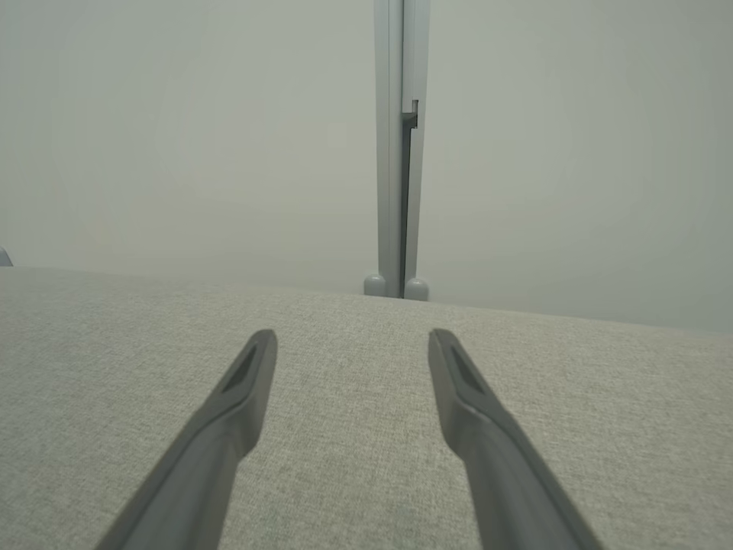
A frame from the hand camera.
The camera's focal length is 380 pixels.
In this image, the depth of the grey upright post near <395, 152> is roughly 57.4 centimeters.
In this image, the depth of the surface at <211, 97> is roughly 60.0 centimeters.
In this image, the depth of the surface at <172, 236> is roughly 73.6 centimeters.
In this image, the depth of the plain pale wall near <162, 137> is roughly 64.9 centimeters.
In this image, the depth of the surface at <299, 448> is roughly 15.9 centimeters.
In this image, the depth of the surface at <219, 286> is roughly 34.4 centimeters.
